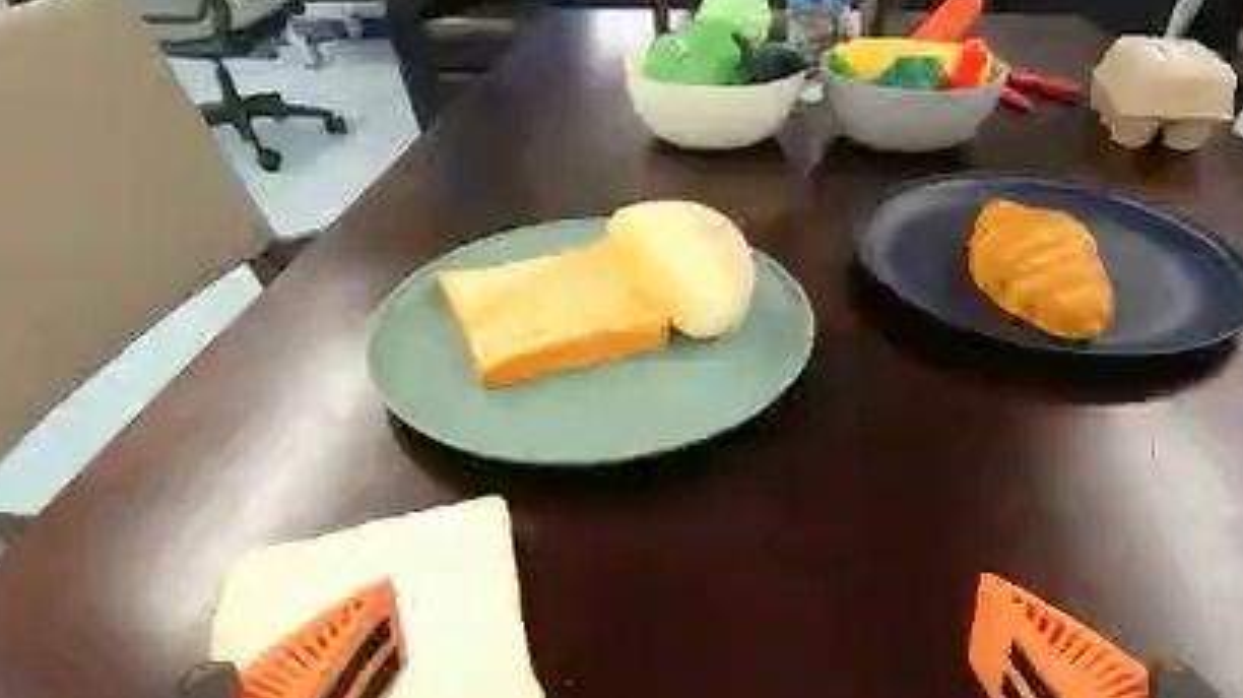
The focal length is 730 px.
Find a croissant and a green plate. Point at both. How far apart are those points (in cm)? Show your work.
Croissant: at (1043, 266), depth ≈ 44.0 cm
Green plate: at (598, 413), depth ≈ 38.2 cm
Gap in the image plane ≈ 27.8 cm
Depth gap = 44.0 − 38.2 = 5.8 cm
Distance = √(gap in the image plane² + depth gap²) = √(27.8² + 5.8²) = 28.4 cm
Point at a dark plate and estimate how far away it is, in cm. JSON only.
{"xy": [1207, 294], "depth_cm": 47.0}
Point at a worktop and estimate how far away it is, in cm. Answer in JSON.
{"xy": [845, 565], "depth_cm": 31.5}
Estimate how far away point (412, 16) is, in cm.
235.9
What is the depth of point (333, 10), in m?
3.702
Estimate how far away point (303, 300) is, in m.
0.471
